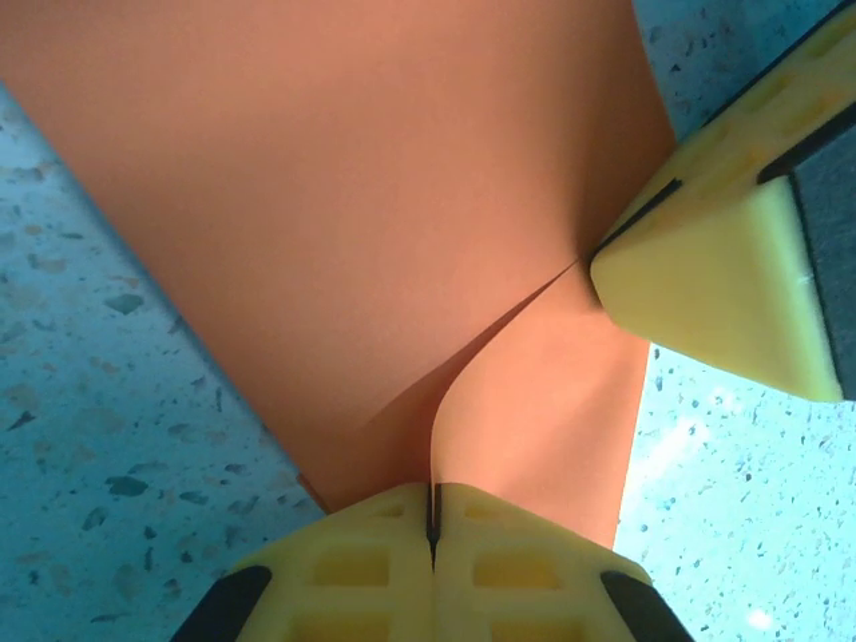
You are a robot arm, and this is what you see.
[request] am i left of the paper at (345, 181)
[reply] no
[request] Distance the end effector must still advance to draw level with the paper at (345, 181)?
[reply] 1.5 cm
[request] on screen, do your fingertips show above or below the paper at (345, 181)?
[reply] below
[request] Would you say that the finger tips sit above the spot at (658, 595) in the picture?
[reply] yes
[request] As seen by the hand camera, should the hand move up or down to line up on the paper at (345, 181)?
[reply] up
